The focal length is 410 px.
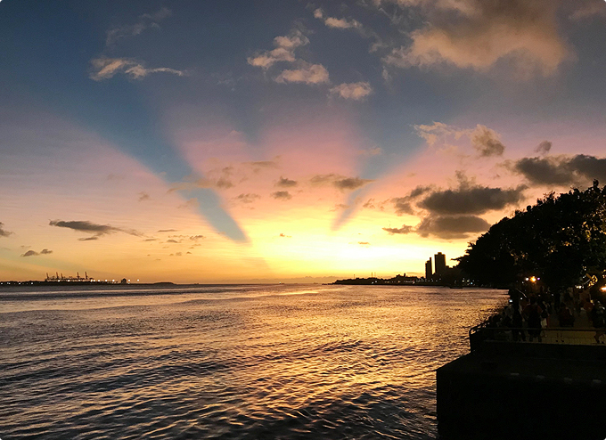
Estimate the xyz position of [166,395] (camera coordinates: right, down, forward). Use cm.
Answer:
(-718, 919, 2173)

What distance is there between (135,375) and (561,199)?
131 feet

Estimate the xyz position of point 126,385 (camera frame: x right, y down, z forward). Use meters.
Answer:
(-10.08, 9.47, 23.72)

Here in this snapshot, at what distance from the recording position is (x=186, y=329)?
53.0 m

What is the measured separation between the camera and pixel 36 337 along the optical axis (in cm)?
4600

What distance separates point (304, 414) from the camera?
1866cm

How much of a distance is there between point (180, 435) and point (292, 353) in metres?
19.5

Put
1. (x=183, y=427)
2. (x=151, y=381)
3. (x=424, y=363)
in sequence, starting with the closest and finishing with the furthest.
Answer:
(x=183, y=427)
(x=151, y=381)
(x=424, y=363)

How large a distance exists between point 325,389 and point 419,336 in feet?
82.9

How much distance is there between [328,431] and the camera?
655 inches

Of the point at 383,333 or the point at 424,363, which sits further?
the point at 383,333

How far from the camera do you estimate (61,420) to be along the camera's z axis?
17953 mm

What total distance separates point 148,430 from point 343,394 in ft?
32.6

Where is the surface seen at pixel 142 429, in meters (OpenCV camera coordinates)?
(-6.50, 8.48, 16.73)

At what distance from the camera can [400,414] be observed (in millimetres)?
18672

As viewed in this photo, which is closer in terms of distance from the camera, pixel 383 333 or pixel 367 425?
pixel 367 425

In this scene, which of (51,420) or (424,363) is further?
(424,363)

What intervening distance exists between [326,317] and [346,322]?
1052 cm

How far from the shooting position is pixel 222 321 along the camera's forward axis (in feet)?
206

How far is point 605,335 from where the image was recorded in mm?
20641

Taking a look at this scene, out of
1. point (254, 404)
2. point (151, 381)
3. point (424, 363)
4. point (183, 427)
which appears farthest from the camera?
point (424, 363)

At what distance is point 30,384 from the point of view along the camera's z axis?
2428cm

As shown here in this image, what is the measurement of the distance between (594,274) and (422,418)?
28918 mm
